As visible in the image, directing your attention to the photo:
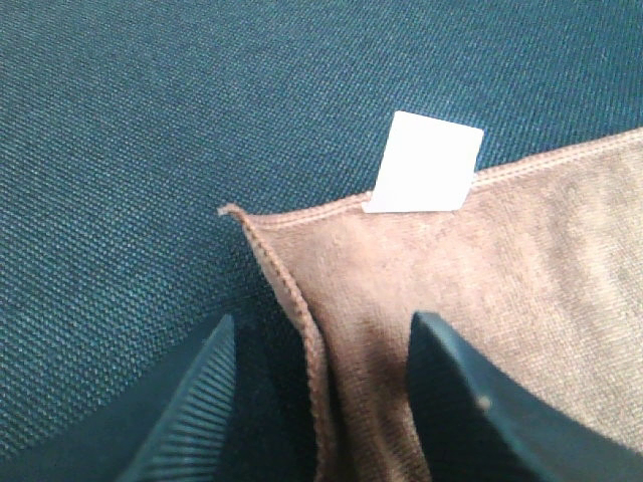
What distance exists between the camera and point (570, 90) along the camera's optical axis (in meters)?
0.18

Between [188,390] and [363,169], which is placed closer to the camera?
[188,390]

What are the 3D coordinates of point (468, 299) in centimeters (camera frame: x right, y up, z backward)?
(4.2, -2.3, -14.2)

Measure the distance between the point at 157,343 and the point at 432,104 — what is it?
0.401 feet

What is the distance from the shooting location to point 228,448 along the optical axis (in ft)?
0.41

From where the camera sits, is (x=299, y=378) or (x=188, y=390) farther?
(x=299, y=378)

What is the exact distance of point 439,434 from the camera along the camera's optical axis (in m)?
0.10

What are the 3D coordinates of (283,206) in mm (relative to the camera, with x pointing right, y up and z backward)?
(-11, 4, -157)

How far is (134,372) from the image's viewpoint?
0.13 metres

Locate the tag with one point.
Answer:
(422, 164)

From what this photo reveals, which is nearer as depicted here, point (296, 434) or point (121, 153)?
point (296, 434)

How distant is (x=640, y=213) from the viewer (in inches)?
6.17

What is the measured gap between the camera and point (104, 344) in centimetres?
13.6

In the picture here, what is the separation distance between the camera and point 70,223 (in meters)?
0.15

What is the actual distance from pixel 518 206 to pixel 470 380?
86 millimetres

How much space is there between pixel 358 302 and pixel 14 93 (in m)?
0.14

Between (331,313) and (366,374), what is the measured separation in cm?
1.8

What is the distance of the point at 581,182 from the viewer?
0.16 meters
